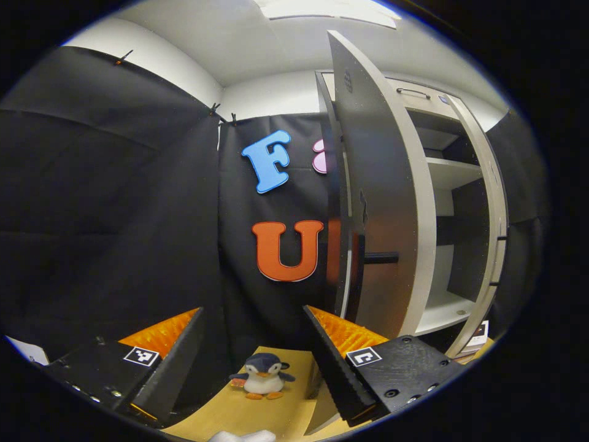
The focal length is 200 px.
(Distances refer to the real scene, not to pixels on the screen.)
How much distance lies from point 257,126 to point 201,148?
0.401 meters

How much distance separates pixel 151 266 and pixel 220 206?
532mm

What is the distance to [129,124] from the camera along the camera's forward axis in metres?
0.395

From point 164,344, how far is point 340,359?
9.7 centimetres

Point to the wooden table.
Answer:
[225, 417]

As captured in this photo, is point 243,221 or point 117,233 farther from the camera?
point 243,221

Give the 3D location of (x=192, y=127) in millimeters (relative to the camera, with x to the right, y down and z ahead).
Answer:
(-443, -500, 719)

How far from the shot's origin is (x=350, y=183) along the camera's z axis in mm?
370

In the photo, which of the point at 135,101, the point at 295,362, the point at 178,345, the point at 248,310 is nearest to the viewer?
the point at 178,345

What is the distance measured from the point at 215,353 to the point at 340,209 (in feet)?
3.547

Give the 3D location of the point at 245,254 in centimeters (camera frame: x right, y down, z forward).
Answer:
(-24.6, 19.6, 96.8)

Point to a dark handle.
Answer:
[381, 258]

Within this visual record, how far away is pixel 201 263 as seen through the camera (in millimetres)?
810

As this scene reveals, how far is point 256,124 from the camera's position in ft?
3.342

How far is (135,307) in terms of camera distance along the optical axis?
43.7cm

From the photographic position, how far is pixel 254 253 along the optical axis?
969 mm

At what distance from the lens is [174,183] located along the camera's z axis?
0.649m

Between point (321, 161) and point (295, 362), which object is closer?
point (295, 362)

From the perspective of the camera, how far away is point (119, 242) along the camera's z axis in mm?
413
